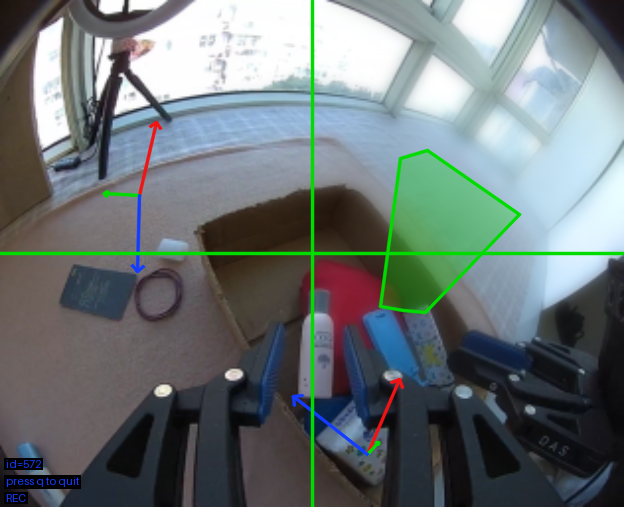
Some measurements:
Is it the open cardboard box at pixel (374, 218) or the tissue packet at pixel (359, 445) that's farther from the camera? The open cardboard box
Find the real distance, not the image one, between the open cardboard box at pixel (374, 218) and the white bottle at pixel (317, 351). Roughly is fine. Approx. 7 inches
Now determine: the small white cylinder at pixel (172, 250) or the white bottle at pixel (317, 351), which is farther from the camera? The small white cylinder
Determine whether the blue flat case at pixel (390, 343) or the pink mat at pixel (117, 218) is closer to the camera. The blue flat case
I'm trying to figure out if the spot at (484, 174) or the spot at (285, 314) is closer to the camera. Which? The spot at (285, 314)
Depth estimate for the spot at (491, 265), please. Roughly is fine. Approx. 15 inches
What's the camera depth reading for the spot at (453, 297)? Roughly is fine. Approx. 12 inches
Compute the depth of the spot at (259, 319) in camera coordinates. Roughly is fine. Approx. 8 inches
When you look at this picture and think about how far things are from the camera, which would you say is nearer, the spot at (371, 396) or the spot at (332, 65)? The spot at (371, 396)
